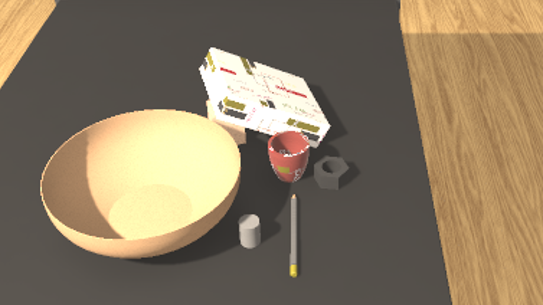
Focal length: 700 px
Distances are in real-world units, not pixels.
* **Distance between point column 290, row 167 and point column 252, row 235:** 10.9 cm
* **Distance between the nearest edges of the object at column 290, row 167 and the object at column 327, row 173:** 0.9 cm
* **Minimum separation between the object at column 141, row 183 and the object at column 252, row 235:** 1.7 cm
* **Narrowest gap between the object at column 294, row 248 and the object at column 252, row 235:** 3.4 cm
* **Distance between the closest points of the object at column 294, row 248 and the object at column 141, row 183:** 7.3 cm
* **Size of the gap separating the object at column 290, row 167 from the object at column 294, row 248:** 2.2 cm
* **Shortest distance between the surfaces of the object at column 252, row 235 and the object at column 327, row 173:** 10.8 cm
